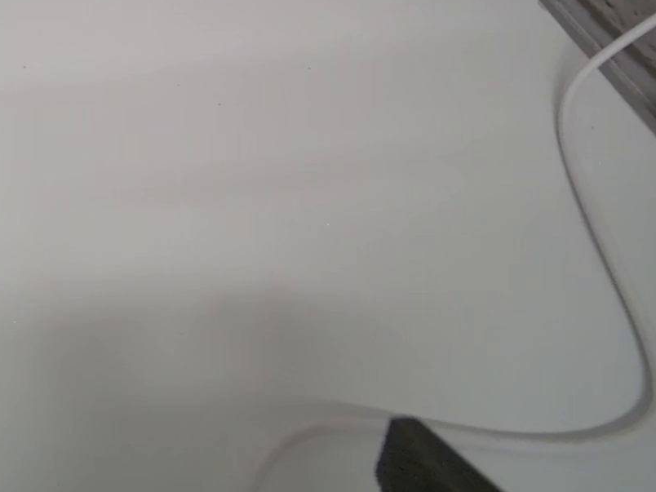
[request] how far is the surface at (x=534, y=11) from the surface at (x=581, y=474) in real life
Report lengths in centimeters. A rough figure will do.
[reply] 20 centimeters
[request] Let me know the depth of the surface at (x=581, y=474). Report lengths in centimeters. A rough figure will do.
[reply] 19 centimeters
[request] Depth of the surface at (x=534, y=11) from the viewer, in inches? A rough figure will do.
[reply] 12 inches
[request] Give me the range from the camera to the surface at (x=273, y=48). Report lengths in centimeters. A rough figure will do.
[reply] 25 centimeters
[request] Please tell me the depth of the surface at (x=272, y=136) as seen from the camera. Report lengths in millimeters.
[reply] 224 millimeters
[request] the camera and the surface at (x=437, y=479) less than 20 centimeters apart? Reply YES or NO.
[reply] YES
